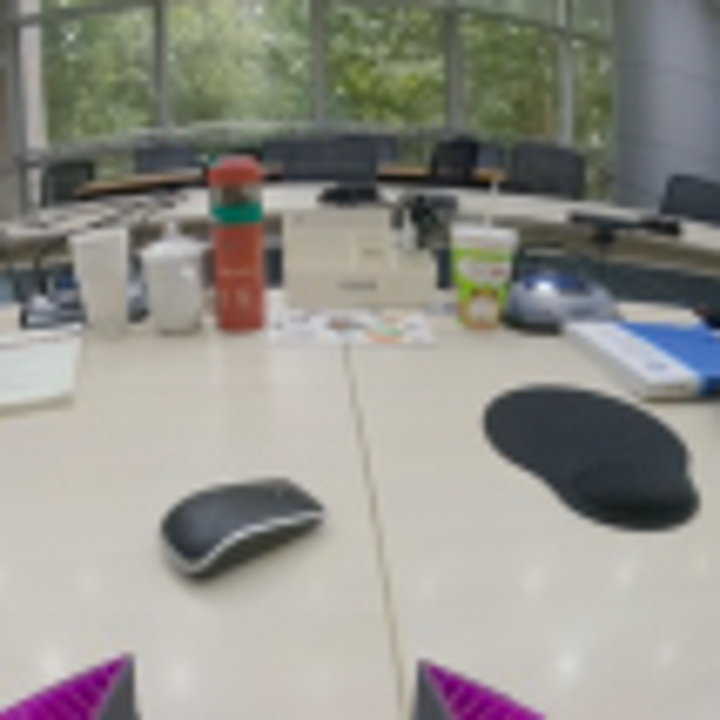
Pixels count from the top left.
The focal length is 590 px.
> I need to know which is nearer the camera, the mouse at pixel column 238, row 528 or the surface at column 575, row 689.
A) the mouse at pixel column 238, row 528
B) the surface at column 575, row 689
B) the surface at column 575, row 689
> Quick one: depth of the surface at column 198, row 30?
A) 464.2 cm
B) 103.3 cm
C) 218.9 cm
A) 464.2 cm
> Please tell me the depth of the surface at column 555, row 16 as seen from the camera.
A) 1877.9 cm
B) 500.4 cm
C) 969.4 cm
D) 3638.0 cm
B) 500.4 cm
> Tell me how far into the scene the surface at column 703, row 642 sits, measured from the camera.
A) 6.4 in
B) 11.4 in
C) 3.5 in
B) 11.4 in
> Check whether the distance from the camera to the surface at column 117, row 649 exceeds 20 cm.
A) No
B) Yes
B) Yes
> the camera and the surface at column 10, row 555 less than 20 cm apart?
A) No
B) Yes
A) No
